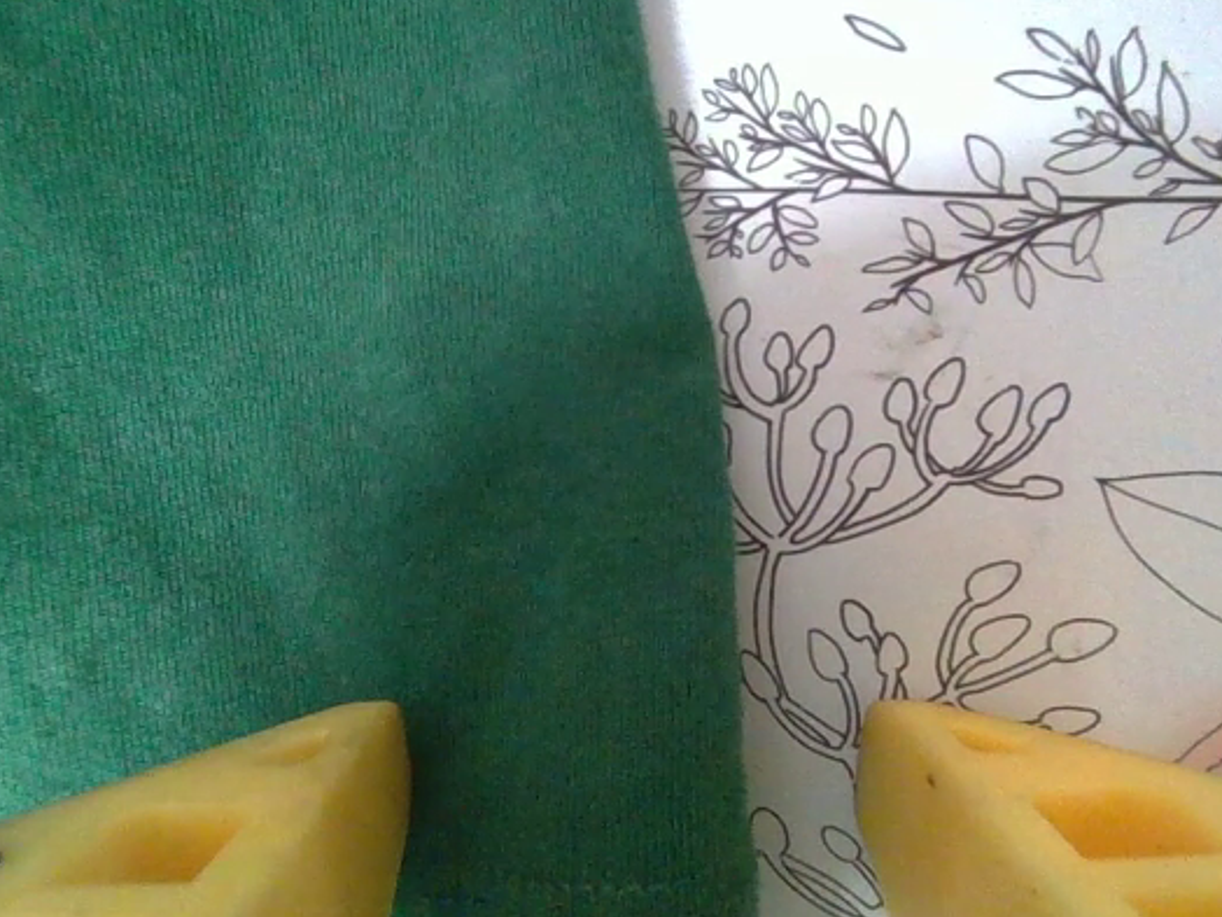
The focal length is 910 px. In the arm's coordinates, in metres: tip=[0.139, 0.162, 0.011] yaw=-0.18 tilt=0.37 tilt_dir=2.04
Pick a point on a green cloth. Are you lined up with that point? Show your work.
Green cloth: pixel (297, 348)
Spot straight below the gripper: (638, 740)
Gap right in the picture: about -0.035 m
Gap up in the picture: about 0.040 m
Picture right, in the arm's axes = (cos(yaw), sin(yaw)) = (cos(-0.18), sin(-0.18)) = (0.984, -0.179)
Picture up, in the arm's axes = (-sin(yaw), cos(yaw)) = (0.179, 0.984)
Move = gap right * picture right + gap up * picture up = -0.035 * (0.984, -0.179) + 0.040 * (0.179, 0.984) = (-0.027, 0.046) m
Goal = tip + move = (0.139, 0.162) + (-0.027, 0.046) = (0.112, 0.208) m
Distance to move = sqrt((-0.027)^2 + 0.046^2) = 0.053 m
Lined up (within 0.02 m)? 0.053 >= 0.02, so no
